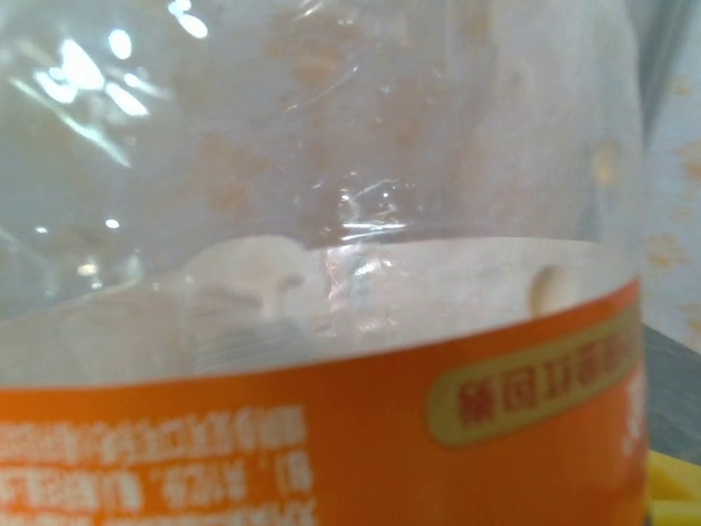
Question: quick q: the surface at (x=675, y=341) under 44 cm from the cam? Reply YES or NO.
Answer: NO

Question: The surface at (x=661, y=0) vs the surface at (x=646, y=245): is the first one nearer the camera? Reply YES or NO.
Answer: YES

Question: How far would I have to move to get from the surface at (x=668, y=350) to the surface at (x=646, y=245) in a straight line? Use cm.
Answer: 13.3 cm

